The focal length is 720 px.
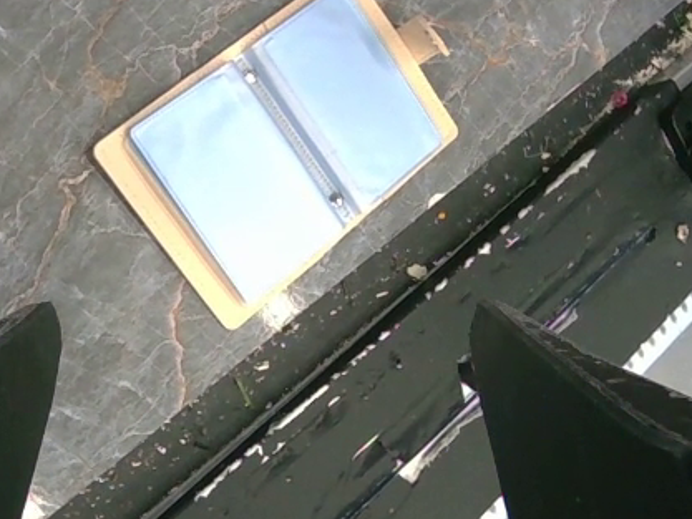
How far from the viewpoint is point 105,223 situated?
0.991ft

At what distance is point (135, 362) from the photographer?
1.017ft

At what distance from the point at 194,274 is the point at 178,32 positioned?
0.109 meters

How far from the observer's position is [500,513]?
0.397m

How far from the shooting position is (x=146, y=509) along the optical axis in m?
0.322

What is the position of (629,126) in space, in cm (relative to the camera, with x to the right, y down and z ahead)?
(16.5, -7.8, 43.6)

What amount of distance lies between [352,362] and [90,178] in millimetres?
153

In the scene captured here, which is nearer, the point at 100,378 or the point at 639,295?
the point at 100,378

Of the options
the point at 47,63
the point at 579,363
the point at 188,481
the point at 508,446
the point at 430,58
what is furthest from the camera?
the point at 430,58

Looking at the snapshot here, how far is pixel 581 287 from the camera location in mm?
421

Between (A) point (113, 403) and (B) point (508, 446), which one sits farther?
(A) point (113, 403)

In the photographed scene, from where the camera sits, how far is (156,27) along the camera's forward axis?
30.9 cm

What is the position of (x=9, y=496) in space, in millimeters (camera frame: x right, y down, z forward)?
(-56, 40, 116)

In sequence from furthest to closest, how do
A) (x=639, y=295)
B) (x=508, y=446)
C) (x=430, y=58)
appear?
(x=639, y=295) > (x=430, y=58) > (x=508, y=446)

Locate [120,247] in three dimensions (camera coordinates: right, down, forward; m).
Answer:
(-0.099, -0.005, 0.305)

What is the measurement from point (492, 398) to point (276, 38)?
9.15 inches

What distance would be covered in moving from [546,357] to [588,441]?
0.017m

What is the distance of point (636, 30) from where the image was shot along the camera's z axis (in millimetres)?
438

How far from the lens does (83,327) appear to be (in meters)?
0.299

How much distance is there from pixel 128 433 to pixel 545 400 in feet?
0.782

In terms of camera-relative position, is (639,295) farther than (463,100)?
Yes

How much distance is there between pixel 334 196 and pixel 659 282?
0.718 feet

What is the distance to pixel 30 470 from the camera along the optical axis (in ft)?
0.412
